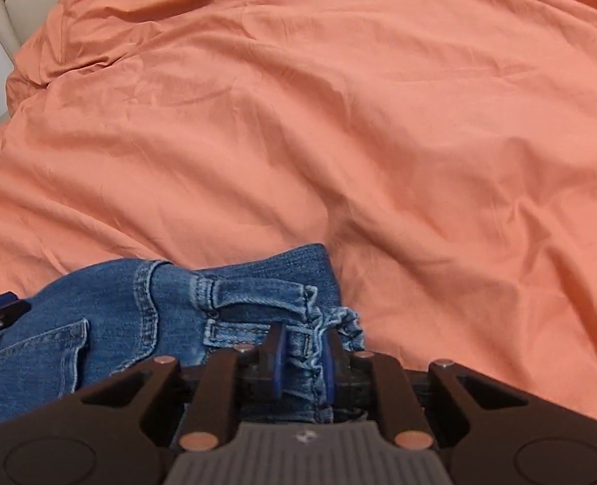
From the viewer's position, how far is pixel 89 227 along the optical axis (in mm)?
244

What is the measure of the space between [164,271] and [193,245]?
46 mm

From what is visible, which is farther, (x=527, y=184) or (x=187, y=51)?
(x=187, y=51)

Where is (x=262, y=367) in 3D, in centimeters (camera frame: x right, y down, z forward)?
(-1.0, 3.4, 9.4)

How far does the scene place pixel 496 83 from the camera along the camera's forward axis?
0.202m

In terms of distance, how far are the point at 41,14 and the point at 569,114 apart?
1.353 metres

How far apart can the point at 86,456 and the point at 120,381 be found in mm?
28

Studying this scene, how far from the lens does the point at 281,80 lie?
0.273 m

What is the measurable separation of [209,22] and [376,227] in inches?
17.00

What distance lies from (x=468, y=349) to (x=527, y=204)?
0.078 meters

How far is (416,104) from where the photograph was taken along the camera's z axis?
0.204 meters

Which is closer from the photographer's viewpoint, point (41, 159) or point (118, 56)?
point (41, 159)

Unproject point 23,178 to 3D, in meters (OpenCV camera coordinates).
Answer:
(-0.338, -0.080, 0.347)

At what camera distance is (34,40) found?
0.689 metres

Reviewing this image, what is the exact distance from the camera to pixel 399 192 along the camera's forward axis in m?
0.179

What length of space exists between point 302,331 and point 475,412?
76 millimetres

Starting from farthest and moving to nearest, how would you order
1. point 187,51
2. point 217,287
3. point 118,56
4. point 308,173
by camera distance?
point 118,56 → point 187,51 → point 308,173 → point 217,287

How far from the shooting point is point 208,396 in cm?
7.1

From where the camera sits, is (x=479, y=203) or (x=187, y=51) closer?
(x=479, y=203)

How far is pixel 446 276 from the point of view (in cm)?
14.6

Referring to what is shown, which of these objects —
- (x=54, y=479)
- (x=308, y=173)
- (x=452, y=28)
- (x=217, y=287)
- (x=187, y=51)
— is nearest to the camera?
(x=54, y=479)

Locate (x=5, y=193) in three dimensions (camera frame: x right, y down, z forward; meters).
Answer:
(-0.365, -0.064, 0.340)

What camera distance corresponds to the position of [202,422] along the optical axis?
0.202 ft
